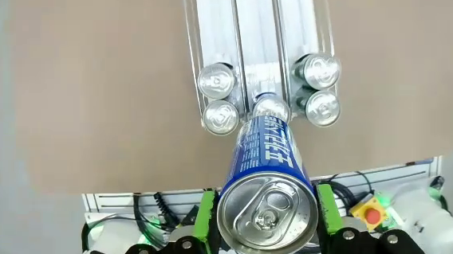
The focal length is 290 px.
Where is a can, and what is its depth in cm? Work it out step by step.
Position in the image: (319, 70)
Edges: (317, 53), (317, 89)
Span in the image = 89 - 53 = 36 px
Physical span ≈ 5.0 cm
Distance from the camera = focal length · physical span / span in the image = 290 · 5.0 / 36 = 40.3 cm
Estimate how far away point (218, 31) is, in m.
0.499
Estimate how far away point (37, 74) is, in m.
0.517
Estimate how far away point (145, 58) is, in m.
0.516
